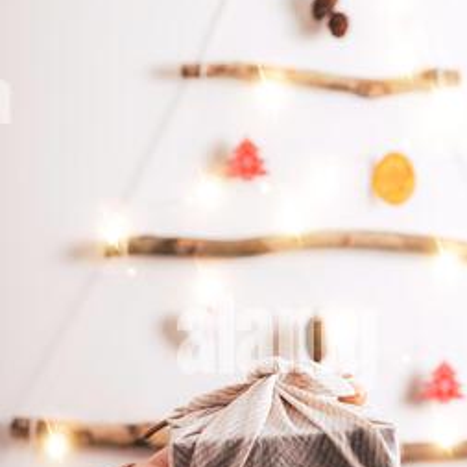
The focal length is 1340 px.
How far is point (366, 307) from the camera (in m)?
1.813
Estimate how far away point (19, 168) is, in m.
1.770
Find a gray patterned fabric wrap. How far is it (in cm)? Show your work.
Location: (285, 445)
Opposite edges: (172, 431), (397, 458)
Size in pixels = sqrt((397 - 172)**2 + (458 - 431)**2) = 227 px
True size ~ 19.4 cm
Distance = focal length * true size / size in pixels = 1340 * 19.4 / 227 = 114.5 cm
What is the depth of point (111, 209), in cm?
177.6
